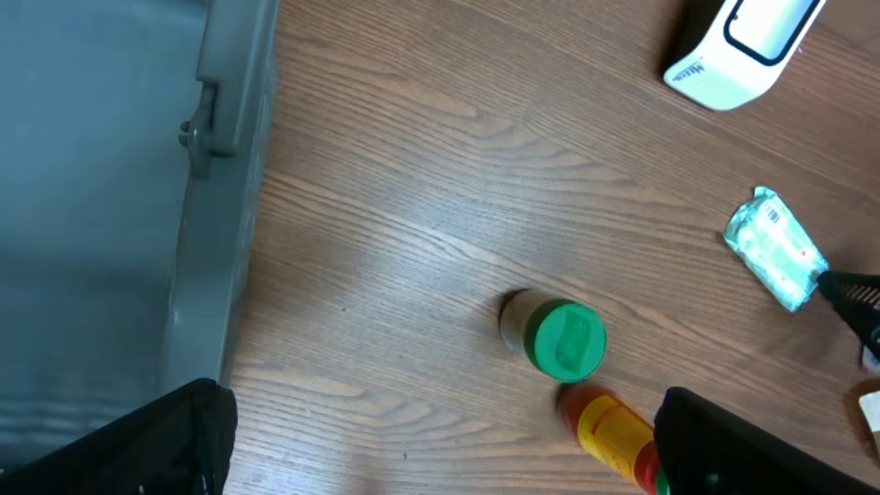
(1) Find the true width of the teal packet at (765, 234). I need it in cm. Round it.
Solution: 7 cm
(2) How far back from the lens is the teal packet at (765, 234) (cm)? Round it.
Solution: 48 cm
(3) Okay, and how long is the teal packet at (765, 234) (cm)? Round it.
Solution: 12 cm
